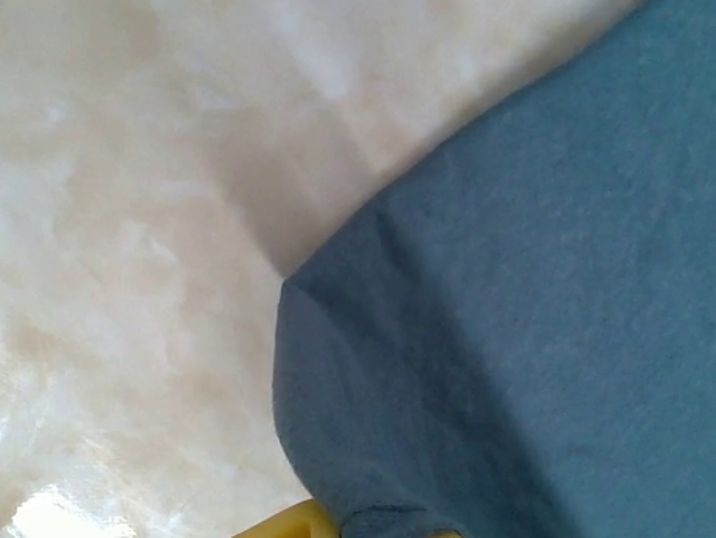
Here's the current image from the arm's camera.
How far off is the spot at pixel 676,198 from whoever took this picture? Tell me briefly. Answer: Looking through the camera, the spot at pixel 676,198 is about 0.226 m away.
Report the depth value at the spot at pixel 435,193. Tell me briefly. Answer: The spot at pixel 435,193 sits 0.194 m from the camera.
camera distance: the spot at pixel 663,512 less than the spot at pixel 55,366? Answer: no
